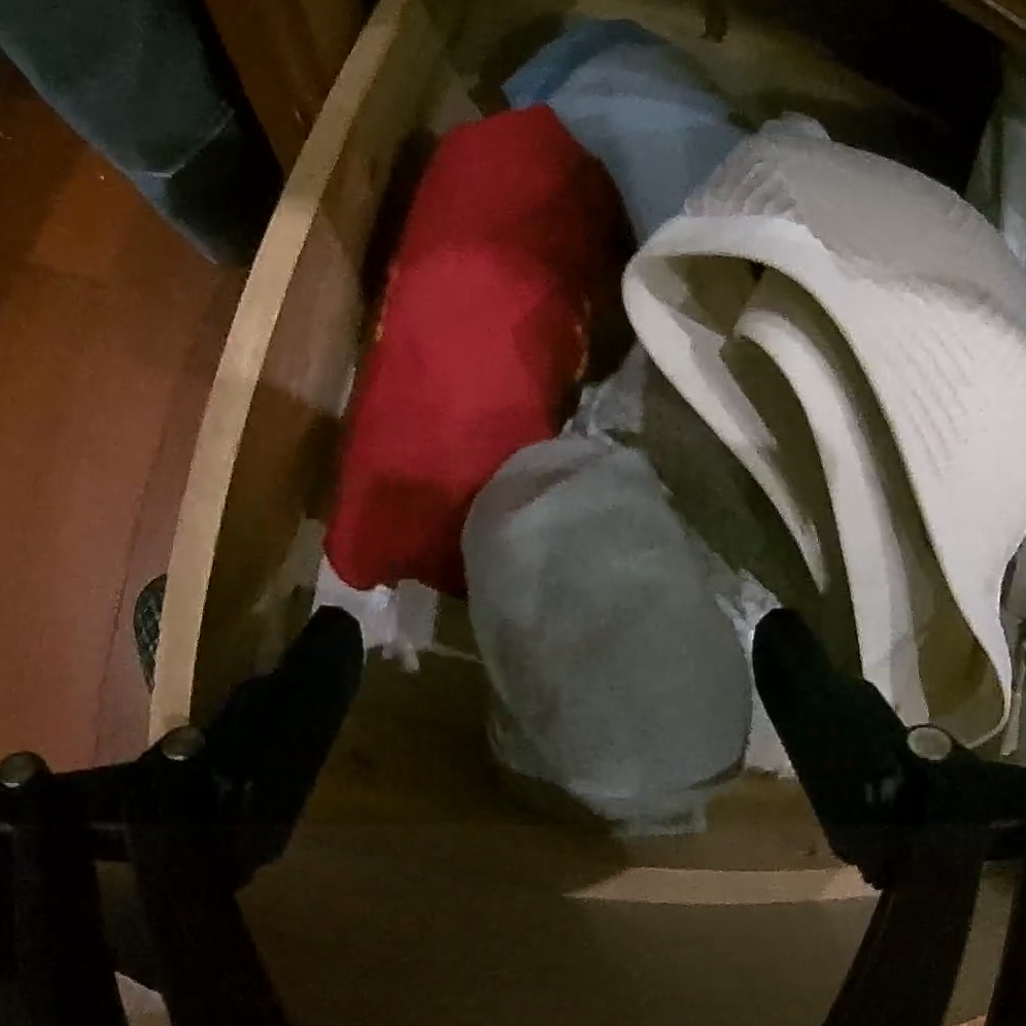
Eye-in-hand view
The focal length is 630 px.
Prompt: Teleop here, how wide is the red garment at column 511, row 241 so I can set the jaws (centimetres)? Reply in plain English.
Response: Measured across, the red garment at column 511, row 241 comes to 5.1 cm.

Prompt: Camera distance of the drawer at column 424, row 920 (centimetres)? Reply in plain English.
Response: The range from the camera to the drawer at column 424, row 920 is 9.6 cm.

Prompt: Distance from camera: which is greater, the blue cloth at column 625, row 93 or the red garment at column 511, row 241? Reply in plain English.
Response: Measured from the camera, the farther of the blue cloth at column 625, row 93 and the red garment at column 511, row 241 is the blue cloth.

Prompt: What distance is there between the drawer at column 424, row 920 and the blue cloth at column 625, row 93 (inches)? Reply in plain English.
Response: The blue cloth at column 625, row 93 lies at a distance from the drawer at column 424, row 920 of about 8.6 in.

